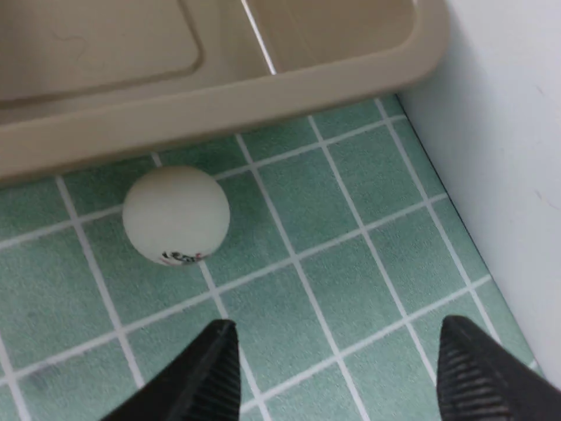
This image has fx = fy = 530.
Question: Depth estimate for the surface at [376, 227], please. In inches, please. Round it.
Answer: 10 inches

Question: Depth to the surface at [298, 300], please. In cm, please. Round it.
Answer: 24 centimetres

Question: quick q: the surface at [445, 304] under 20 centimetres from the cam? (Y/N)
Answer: N

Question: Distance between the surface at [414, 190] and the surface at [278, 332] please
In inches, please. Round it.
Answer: 4 inches

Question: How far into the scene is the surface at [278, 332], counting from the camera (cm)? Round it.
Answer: 23 centimetres

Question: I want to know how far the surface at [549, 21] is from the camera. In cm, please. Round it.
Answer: 22 centimetres

